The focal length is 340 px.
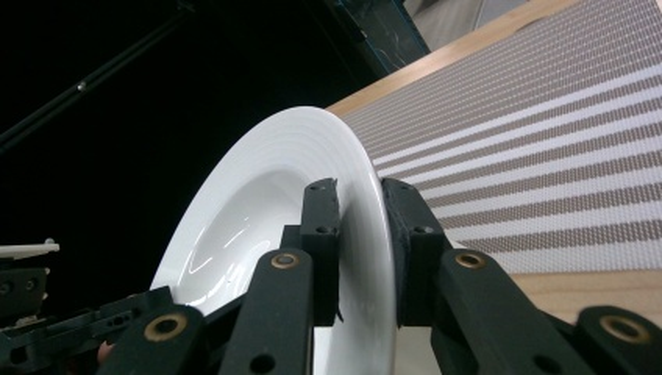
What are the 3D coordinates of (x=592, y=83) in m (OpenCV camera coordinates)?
(0.187, -0.074, 0.240)

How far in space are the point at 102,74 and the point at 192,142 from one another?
37.2 cm

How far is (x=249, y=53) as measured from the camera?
1.46m

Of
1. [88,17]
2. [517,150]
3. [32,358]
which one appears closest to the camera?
[32,358]

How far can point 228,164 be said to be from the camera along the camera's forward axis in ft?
0.70

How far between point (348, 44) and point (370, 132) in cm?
114.0

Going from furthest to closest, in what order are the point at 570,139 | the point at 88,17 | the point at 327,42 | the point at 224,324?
the point at 327,42, the point at 88,17, the point at 570,139, the point at 224,324

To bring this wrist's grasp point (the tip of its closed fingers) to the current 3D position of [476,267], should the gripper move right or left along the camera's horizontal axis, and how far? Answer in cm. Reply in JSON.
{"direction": "right", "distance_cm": 2.0}

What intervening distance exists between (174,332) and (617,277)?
0.599 feet

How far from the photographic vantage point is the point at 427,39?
2.58 meters

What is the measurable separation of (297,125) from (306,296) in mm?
113

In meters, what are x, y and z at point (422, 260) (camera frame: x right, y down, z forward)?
(0.020, 0.016, 0.075)

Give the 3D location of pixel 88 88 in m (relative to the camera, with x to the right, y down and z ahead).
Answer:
(-0.757, -0.309, 1.053)

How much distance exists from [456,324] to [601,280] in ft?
0.44

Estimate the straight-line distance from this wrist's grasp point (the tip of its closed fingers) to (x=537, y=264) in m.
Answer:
0.12

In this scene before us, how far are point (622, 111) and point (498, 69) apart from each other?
5.77 inches

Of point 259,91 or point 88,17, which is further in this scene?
point 259,91

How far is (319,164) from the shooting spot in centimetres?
13.0

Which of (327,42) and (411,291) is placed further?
(327,42)

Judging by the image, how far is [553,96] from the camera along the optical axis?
0.847ft

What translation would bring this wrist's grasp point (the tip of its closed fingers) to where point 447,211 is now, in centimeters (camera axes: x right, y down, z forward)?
(7.6, 1.1, 13.5)

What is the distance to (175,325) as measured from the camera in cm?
5.7

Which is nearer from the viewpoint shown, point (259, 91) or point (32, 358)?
point (32, 358)

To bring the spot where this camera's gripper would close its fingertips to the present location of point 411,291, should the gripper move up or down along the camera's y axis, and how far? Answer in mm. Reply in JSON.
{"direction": "down", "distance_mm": 17}

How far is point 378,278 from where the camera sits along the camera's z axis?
0.08 metres

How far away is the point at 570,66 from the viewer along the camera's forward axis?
269mm

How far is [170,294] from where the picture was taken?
0.21 metres
